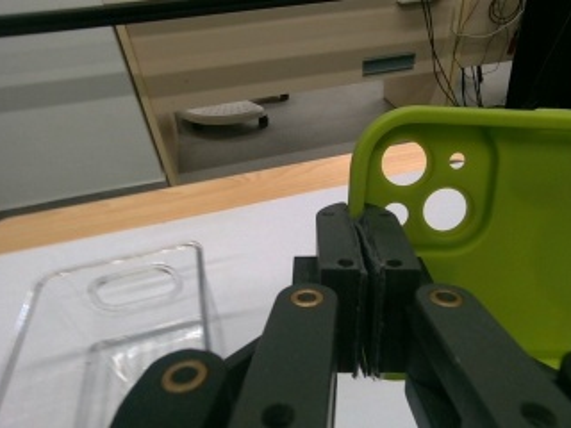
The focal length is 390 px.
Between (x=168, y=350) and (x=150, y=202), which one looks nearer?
(x=168, y=350)

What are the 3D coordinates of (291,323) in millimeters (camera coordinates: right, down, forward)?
(1, 17, 62)

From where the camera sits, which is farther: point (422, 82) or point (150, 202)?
point (422, 82)

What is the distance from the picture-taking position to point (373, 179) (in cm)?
9.2

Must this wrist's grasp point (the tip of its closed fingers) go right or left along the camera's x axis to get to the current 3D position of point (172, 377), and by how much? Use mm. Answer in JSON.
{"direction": "left", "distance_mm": 34}

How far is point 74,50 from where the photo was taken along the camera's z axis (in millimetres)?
1184

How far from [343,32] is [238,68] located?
38.6 centimetres

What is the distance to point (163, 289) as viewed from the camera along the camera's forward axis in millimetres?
285

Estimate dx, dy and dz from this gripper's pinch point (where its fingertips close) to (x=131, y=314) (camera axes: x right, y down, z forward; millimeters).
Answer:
(-130, 66, 178)

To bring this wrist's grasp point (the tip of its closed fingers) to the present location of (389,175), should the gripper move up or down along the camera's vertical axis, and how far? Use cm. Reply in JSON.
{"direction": "up", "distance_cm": 5.0}

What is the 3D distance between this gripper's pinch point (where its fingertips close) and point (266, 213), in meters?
0.288

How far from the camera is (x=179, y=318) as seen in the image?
295 mm

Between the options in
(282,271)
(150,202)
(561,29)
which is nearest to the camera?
(282,271)

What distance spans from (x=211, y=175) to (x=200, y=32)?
1.891 feet

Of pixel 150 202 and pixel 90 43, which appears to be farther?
pixel 90 43

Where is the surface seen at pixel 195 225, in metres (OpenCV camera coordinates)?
(-0.089, 0.012, 0.394)

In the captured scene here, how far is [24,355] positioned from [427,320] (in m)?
0.230

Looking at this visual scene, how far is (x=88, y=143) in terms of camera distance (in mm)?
1347

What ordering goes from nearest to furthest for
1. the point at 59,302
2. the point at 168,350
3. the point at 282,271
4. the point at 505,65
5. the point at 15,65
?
the point at 59,302 → the point at 168,350 → the point at 282,271 → the point at 15,65 → the point at 505,65

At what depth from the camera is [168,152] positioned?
149.6cm

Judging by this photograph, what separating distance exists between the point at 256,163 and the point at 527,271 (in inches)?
64.04

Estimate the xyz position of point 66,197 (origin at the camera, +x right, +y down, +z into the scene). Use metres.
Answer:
(-0.791, -0.062, 1.459)

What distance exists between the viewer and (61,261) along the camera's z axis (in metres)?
0.372

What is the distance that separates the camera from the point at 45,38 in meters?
1.153

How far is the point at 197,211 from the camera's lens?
0.442 metres

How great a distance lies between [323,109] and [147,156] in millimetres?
973

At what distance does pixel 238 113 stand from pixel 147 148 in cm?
56.7
